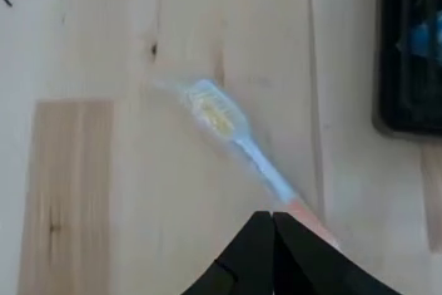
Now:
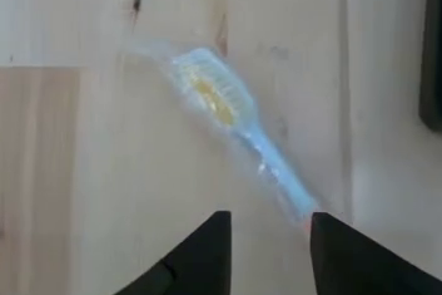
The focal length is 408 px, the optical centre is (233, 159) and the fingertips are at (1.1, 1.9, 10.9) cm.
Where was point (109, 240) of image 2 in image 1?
[141, 230]
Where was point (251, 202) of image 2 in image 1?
[247, 195]
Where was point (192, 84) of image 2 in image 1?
[199, 107]
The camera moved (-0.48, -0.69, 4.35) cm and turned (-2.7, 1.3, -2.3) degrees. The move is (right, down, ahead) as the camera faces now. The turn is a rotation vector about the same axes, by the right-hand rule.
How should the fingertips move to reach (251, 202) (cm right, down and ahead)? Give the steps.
In image 1: (247, 195)
Lens distortion: small
With the camera's turn undone = (247, 195) rotated by (2.7, -1.3, 2.3) degrees = (237, 176)
Parallax in y = 176 - 202 = -26 px
Pixels from centre = 176 - 159 = 17 px
Depth = (focal length * move down - pixels from centre * move ahead) / parallax = (408 * (-0.69) - 17 * 4.35) / (-26) = (-281.52 - 73.95) / (-26) = -355.47 / (-26) = 13.7 cm
Right of the camera = (x - centre x) * depth / focal length = (251 - 233) * 13.7 / 408 = 0.6 cm
Down from the camera = (y - centre y) * depth / focal length = (202 - 159) * 13.7 / 408 = 1.4 cm
From the fingertips = (right, down, depth) - fingertips = (0.6, 1.4, 13.7) - (1.1, 1.9, 10.9) = (-0.5, -0.5, 2.8) cm
Between the fingers? no
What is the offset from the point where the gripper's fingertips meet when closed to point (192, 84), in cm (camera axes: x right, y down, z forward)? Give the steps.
In image 1: (199, 107)
Lens distortion: small
With the camera's turn undone = (199, 107) rotated by (2.7, -1.3, 2.3) degrees = (192, 86)
Parallax in y = 86 - 84 = 2 px, too small to triangulate
Estimated depth ~ 14.5 cm
Right of the camera = (x - centre x) * depth / focal length = (192 - 233) * 14.5 / 408 = -1.5 cm
Down from the camera = (y - centre y) * depth / focal length = (84 - 159) * 14.5 / 408 = -2.7 cm
From the fingertips = (right, down, depth) - fingertips = (-1.5, -2.7, 14.5) - (1.1, 1.9, 10.9) = (-2.6, -4.6, 3.6) cm
Between the fingers? no
